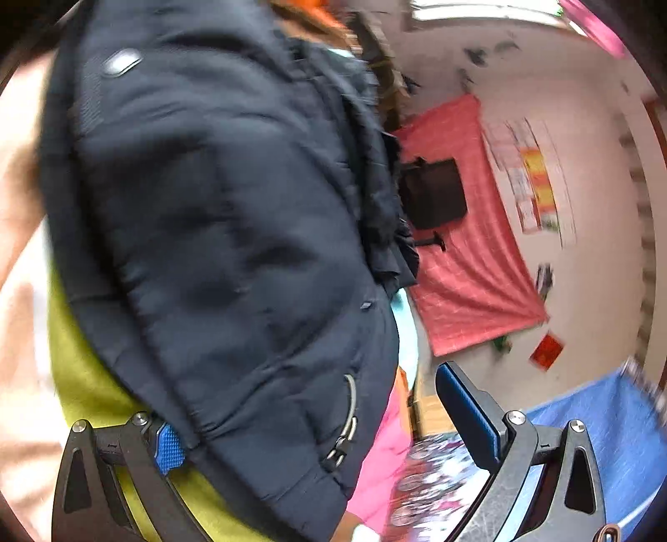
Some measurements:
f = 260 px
Prompt: In this image, which is closer: the spot at [457, 373] or the spot at [492, 448]?
Response: the spot at [492, 448]

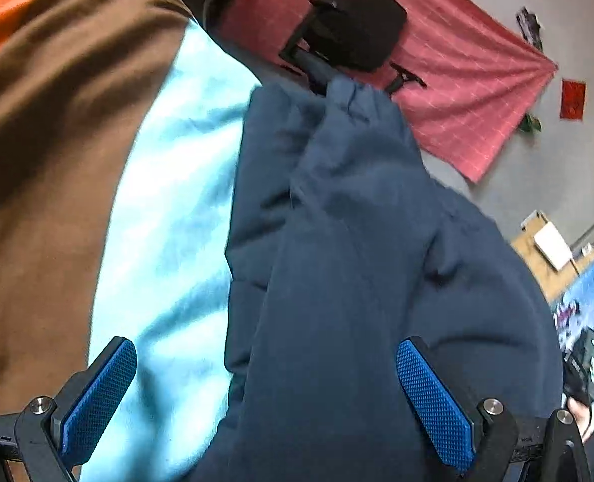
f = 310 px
Prompt: In this image, which is closer: the spot at [440, 382] or the spot at [305, 52]?
Response: the spot at [440, 382]

